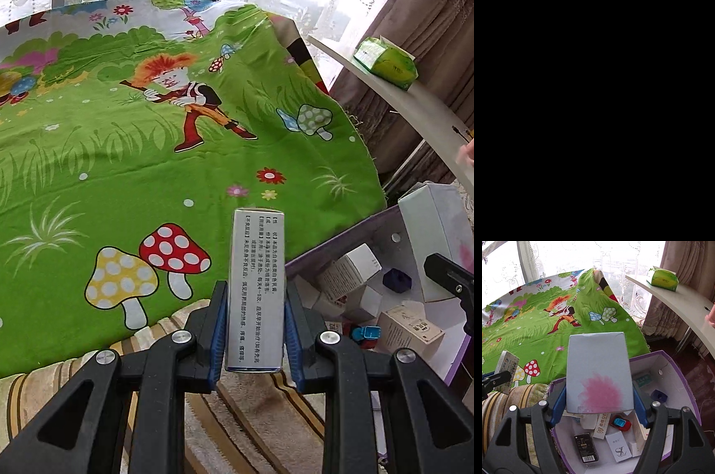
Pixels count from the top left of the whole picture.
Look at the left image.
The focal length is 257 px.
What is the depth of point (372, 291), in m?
0.329
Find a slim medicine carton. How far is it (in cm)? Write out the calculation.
Location: (256, 291)
Opposite edges: (228, 290), (284, 291)
Apparent span = sqrt((284 - 228)^2 + (291 - 290)^2) = 56 px
True span: about 2.4 cm
Depth = focal length * true span / apparent span = 257 * 2.4 / 56 = 11.0 cm
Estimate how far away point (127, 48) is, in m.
0.368
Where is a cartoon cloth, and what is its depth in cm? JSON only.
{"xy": [91, 166], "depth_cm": 24.1}
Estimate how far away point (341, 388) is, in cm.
5.6
